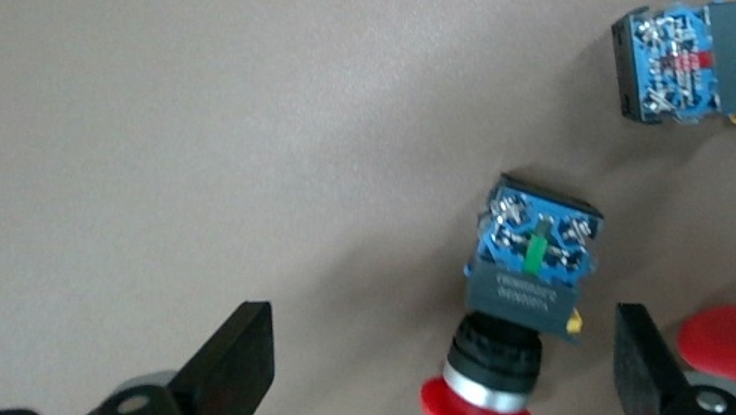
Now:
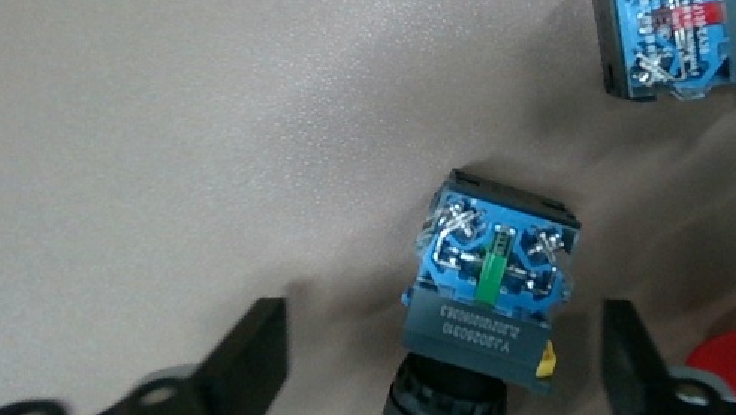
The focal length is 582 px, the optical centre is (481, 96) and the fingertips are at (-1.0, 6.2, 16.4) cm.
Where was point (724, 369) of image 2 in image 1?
[714, 336]
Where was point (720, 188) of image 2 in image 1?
[711, 192]
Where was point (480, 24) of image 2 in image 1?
[525, 59]
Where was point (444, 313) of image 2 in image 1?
[500, 280]
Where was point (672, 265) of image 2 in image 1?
[673, 252]
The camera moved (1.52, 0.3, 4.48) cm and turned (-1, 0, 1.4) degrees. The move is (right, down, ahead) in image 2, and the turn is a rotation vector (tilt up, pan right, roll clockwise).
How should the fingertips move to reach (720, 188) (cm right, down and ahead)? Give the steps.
In image 1: (711, 192)
Lens distortion: small
With the camera's turn undone = (711, 192) rotated by (1, 0, -1.4) degrees = (713, 176)
Parallax in y = 176 - 188 = -12 px
Pixels from centre = 176 - 96 = 80 px
Depth = (focal length * move down - pixels from centre * move ahead) / parallax = (582 * 0.3 - 80 * 4.48) / (-12) = (174.6 - 358.4) / (-12) = -183.8 / (-12) = 15.3 cm
Right of the camera = (x - centre x) * depth / focal length = (720 - 481) * 15.3 / 582 = 6.3 cm
Down from the camera = (y - centre y) * depth / focal length = (188 - 96) * 15.3 / 582 = 2.4 cm
From the fingertips = (right, down, depth) - fingertips = (6.3, 2.4, 15.3) - (-1.0, 6.2, 16.4) = (7.3, -3.8, -1.1) cm
If I closed now, would that point be between the fingertips? no
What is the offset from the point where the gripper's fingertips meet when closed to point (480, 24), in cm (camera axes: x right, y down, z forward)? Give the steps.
In image 1: (525, 59)
Lens distortion: small
With the camera's turn undone = (525, 59) rotated by (1, 0, -1.4) degrees = (524, 48)
Parallax in x = 524 - 480 = 44 px
Pixels from centre = 524 - 481 = 43 px
Depth = (focal length * move right - pixels from centre * move ahead) / parallax = (582 * 1.52 - 43 * 4.48) / 44 = (884.64 - 192.64) / 44 = 692 / 44 = 15.7 cm
Right of the camera = (x - centre x) * depth / focal length = (480 - 481) * 15.7 / 582 = 0.0 cm
Down from the camera = (y - centre y) * depth / focal length = (24 - 96) * 15.7 / 582 = -1.9 cm
From the fingertips = (right, down, depth) - fingertips = (0.0, -1.9, 15.7) - (-1.0, 6.2, 16.4) = (1.0, -8.1, -0.7) cm
If I closed now, would that point be between the fingertips? no
